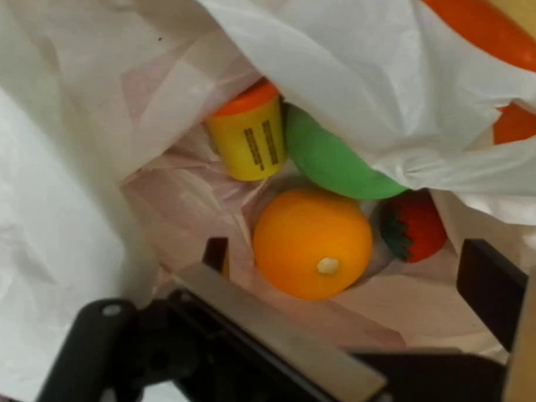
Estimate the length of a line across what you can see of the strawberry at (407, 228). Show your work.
Physical span ≈ 4.1 cm
Opposite edges: (382, 239), (439, 215)
Apparent span = sqrt((439 - 382)^2 + (239 - 215)^2) = 62 px
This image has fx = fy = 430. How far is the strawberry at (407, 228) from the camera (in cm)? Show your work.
Distance = focal length * physical span / apparent span = 430 * 4.1 / 62 = 28.4 cm
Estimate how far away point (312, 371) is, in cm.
7.8
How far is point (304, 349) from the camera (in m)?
0.084
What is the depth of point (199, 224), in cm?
28.7
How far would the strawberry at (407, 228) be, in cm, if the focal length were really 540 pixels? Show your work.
Distance = focal length * physical span / apparent span = 540 * 4.1 / 62 = 35.7 cm
